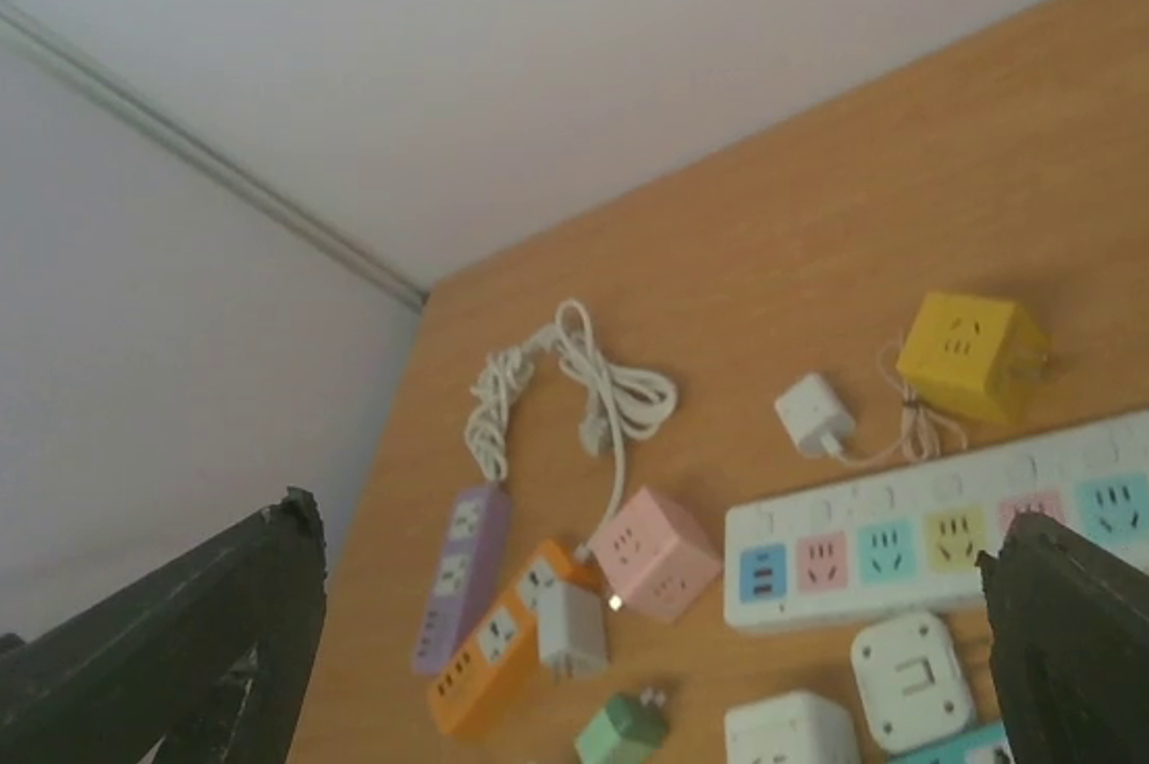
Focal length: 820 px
Query: Would nudging the yellow cube socket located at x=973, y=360 rightward in the camera's view give it more room from the pink cube located at x=659, y=559?
A: yes
B: no
Result: A
Query: Scanning the photo from the right edge inward, does the yellow cube socket show up earlier than the orange plastic power strip?
A: yes
B: no
Result: A
